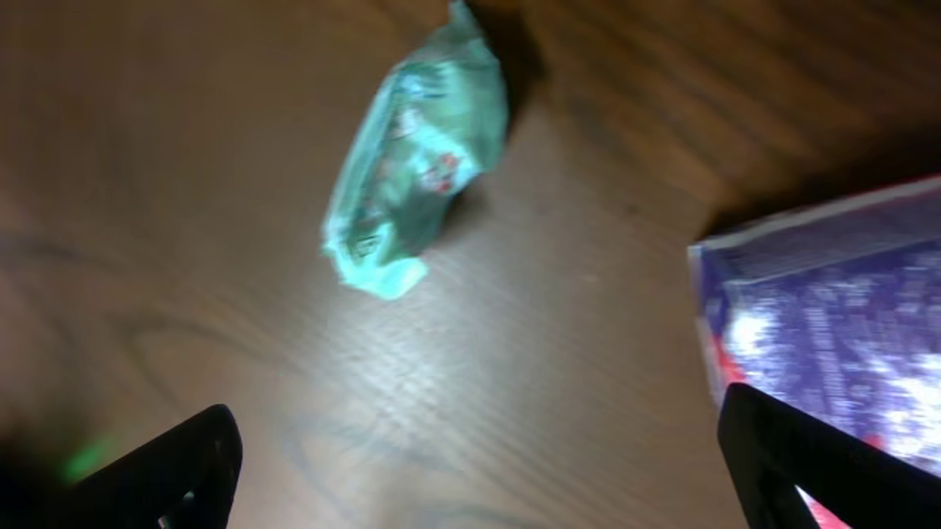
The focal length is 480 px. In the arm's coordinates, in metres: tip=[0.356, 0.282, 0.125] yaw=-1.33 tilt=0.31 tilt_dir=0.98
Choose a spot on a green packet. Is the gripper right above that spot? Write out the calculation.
Green packet: at (433, 130)
Spot straight below the gripper: (528, 282)
Error right in the picture ≈ -0.029 m
Error up in the picture ≈ 0.065 m
Picture right, in the arm's axes = (cos(yaw), sin(yaw)) = (cos(-1.33), sin(-1.33)) = (0.238, -0.971)
Picture up, in the arm's axes = (-sin(yaw), cos(yaw)) = (0.971, 0.238)
Move = error right × picture right + error up × picture up = -0.029 × (0.238, -0.971) + 0.065 × (0.971, 0.238) = (0.056, 0.044) m
Goal = tip + move = (0.356, 0.282) + (0.056, 0.044) = (0.412, 0.326) m
Length of the move = √(0.056² + 0.044²) = 0.071 m
Lined up (within 0.02 m)? 0.071 ≥ 0.02, so no
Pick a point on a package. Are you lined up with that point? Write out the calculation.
Package: at (818, 281)
Spot straight below the gripper: (528, 282)
Error right in the picture ≈ 0.096 m
Error up in the picture ≈ 0.019 m
Picture right, in the arm's axes = (cos(yaw), sin(yaw)) = (cos(-1.33), sin(-1.33)) = (0.238, -0.971)
Picture up, in the arm's axes = (-sin(yaw), cos(yaw)) = (0.971, 0.238)
Move = error right × picture right + error up × picture up = 0.096 × (0.238, -0.971) + 0.019 × (0.971, 0.238) = (0.041, -0.089) m
Goal = tip + move = (0.356, 0.282) + (0.041, -0.089) = (0.397, 0.193) m
Length of the move = √(0.041² + (-0.089)²) = 0.098 m
Lined up (within 0.02 m)? 0.098 ≥ 0.02, so no
